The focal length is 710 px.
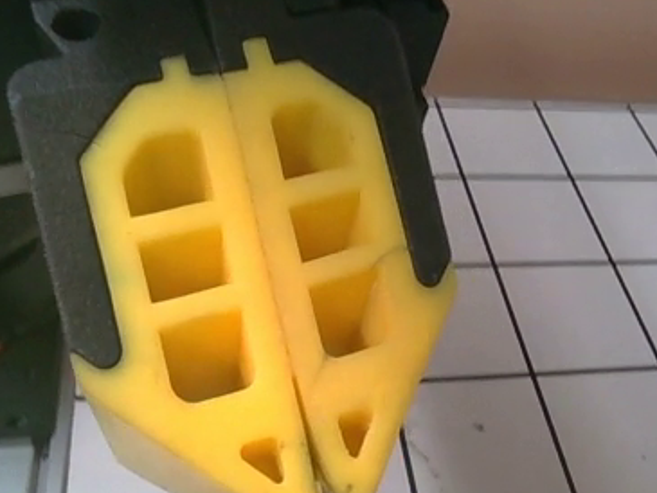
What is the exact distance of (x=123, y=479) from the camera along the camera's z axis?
1.292 ft

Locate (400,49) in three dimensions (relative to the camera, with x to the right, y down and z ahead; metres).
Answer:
(0.010, -0.027, 0.103)

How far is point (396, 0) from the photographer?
0.138m

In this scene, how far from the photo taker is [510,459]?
0.431 m

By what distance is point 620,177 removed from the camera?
63.8cm

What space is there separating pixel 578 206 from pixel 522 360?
18.2cm

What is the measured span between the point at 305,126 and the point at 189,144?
0.053 ft

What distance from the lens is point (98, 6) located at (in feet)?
0.320

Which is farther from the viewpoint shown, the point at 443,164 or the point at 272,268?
the point at 443,164

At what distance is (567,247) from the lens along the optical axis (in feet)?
1.864

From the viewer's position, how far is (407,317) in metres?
0.094

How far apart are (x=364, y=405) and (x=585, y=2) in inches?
28.15

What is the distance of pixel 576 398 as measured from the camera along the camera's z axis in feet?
1.535

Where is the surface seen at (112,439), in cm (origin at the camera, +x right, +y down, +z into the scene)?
(-2.9, 2.6, 9.4)

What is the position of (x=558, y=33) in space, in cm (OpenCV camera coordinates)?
(23.1, -21.2, 72.8)

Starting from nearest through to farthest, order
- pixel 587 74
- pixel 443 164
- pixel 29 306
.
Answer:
pixel 29 306 < pixel 443 164 < pixel 587 74

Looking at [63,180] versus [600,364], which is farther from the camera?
[600,364]

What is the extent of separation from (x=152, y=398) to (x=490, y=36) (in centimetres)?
69.7

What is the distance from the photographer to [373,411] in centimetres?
9.0

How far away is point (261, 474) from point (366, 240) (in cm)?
3.4

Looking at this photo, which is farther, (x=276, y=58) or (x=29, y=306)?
(x=29, y=306)

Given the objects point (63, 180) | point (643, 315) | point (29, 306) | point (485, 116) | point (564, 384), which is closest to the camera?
point (63, 180)

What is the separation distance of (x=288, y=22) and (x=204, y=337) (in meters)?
0.044
